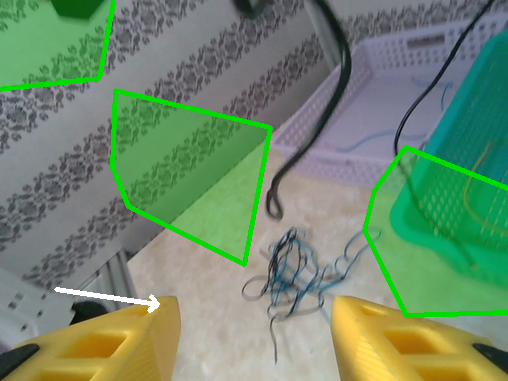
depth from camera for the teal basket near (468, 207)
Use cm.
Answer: Approx. 34.9 centimeters.
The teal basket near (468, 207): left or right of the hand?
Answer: Right.
